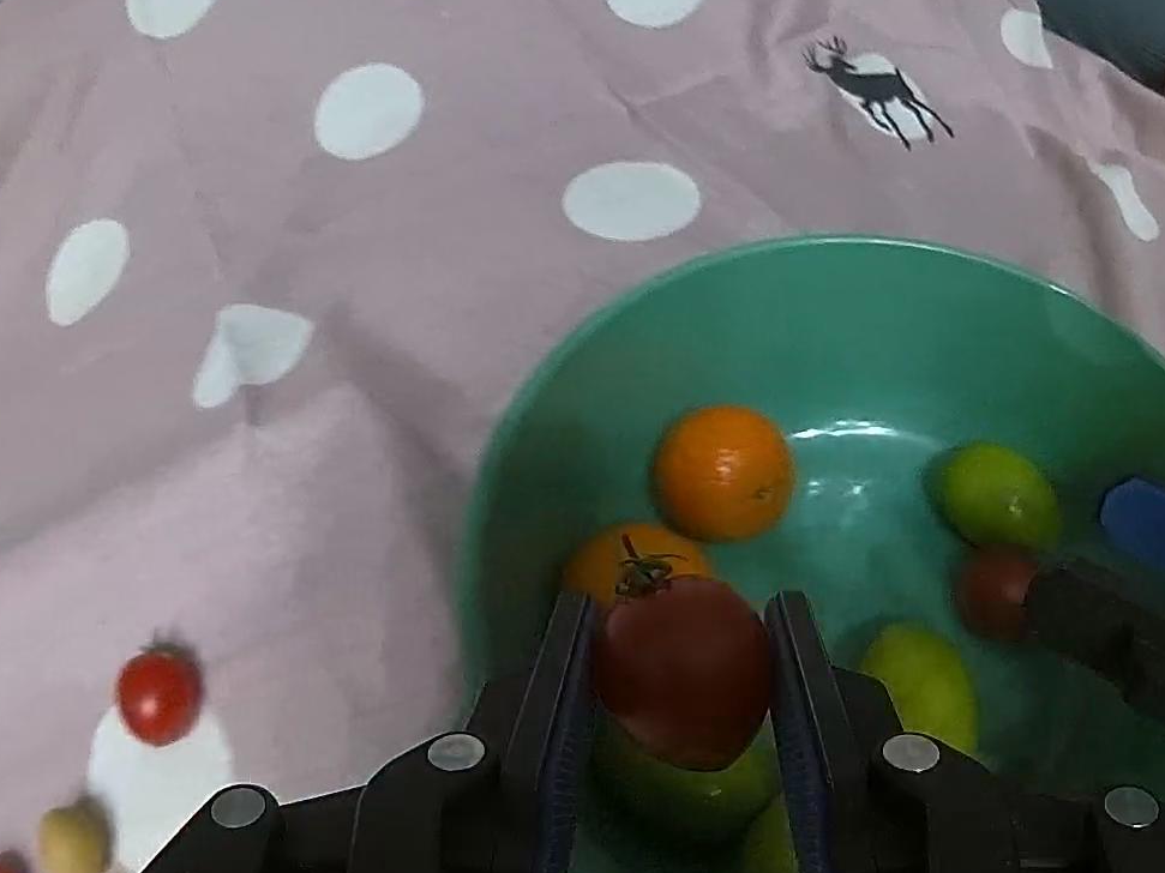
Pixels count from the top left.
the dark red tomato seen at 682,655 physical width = 29 millimetres
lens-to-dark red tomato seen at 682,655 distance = 103 millimetres
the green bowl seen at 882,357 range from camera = 244 millimetres
